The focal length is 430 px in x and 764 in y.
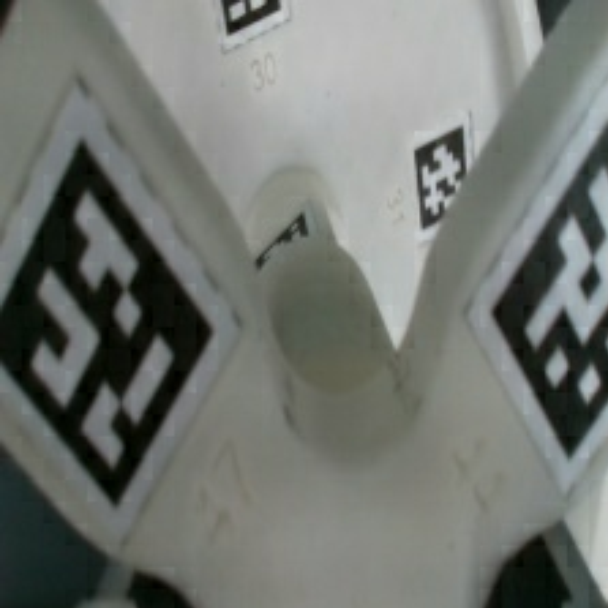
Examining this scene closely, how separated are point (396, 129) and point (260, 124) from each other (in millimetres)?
54

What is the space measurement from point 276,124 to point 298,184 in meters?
0.015

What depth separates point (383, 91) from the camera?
0.168 metres

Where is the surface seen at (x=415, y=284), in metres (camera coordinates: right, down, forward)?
(0.049, -0.005, 0.187)

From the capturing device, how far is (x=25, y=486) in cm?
19.0

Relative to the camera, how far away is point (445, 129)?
0.569 feet

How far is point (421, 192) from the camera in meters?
0.178

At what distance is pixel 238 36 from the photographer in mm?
159

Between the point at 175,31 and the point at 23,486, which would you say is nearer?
the point at 175,31

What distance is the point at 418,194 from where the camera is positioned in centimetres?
17.8

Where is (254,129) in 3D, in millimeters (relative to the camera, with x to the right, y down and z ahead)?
(-19, -38, 166)

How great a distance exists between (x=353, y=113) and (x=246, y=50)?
43mm

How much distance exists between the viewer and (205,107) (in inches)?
6.41

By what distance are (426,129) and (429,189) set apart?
0.046 ft

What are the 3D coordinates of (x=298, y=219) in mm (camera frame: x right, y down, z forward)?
(-2, -16, 144)

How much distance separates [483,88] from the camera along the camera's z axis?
17.2cm

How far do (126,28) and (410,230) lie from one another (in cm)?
11.7

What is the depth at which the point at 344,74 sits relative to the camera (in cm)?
16.5
